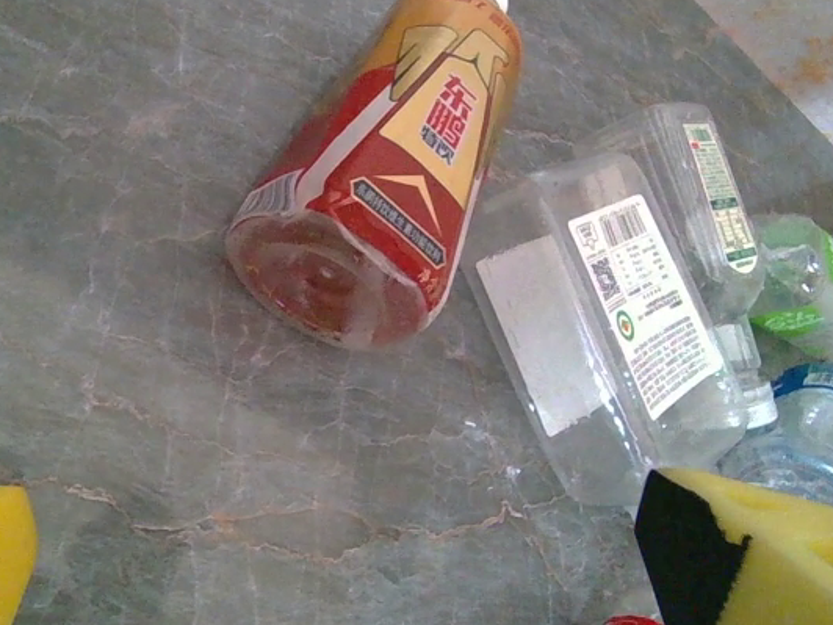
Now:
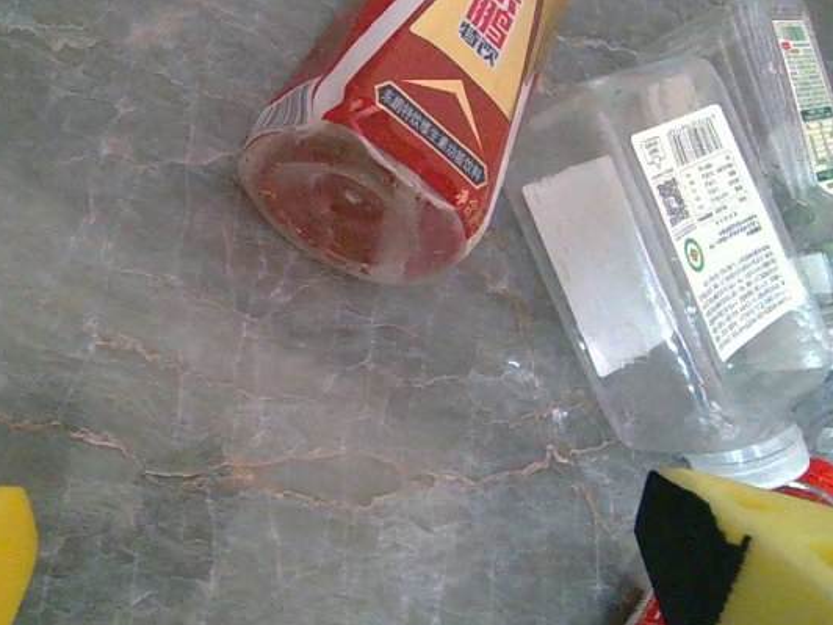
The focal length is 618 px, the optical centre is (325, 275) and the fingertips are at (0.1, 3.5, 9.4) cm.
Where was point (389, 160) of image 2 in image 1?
[362, 243]
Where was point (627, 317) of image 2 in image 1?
[570, 381]
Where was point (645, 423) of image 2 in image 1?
[590, 479]
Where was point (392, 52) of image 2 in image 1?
[364, 152]
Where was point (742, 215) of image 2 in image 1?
[666, 290]
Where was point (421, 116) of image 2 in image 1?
[390, 207]
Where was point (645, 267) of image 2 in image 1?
[584, 335]
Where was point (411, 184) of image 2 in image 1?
[380, 264]
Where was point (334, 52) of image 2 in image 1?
[313, 148]
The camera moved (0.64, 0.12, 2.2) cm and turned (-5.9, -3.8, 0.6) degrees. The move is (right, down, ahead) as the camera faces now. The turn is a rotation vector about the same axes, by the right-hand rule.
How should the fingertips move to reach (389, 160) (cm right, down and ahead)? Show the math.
Match in image 1: (362, 243)
Lens distortion: small
With the camera's turn undone = (362, 243) rotated by (5.9, 3.8, -0.6) degrees = (403, 178)
Shift in y = 178 - 160 = 18 px
Pixels from centre = 178 - 275 = -97 px
Depth = (focal length · move down - pixels from centre · move ahead) / shift = (618 · 0.12 - (-97) · 2.2) / 18 = (74.16 - (-213.4)) / 18 = 287.56 / 18 = 16.0 cm
Right of the camera = (x - centre x) · depth / focal length = (389 - 325) · 16.0 / 618 = 1.7 cm
Down from the camera = (y - centre y) · depth / focal length = (160 - 275) · 16.0 / 618 = -3.0 cm
From the fingertips = (right, down, depth) - fingertips = (1.7, -3.0, 16.0) - (0.1, 3.5, 9.4) = (1.6, -6.5, 6.6) cm
Is that point where the fingertips would close? no
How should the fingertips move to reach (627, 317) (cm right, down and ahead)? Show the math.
Match in image 1: (570, 381)
Lens distortion: small
With the camera's turn undone = (570, 381) rotated by (5.9, 3.8, -0.6) degrees = (616, 316)
Shift in x = 616 - 627 = -11 px
Pixels from centre = 616 - 325 = 291 px
Depth = (focal length · move right - pixels from centre · move ahead) / shift = (618 · 0.64 - 291 · 2.2) / (-11) = (395.52 - 640.2) / (-11) = -244.68 / (-11) = 22.2 cm
Right of the camera = (x - centre x) · depth / focal length = (627 - 325) · 22.2 / 618 = 10.8 cm
Down from the camera = (y - centre y) · depth / focal length = (317 - 275) · 22.2 / 618 = 1.5 cm
From the fingertips = (right, down, depth) - fingertips = (10.8, 1.5, 22.2) - (0.1, 3.5, 9.4) = (10.7, -2.0, 12.8) cm
Is that point where the fingertips would close? no
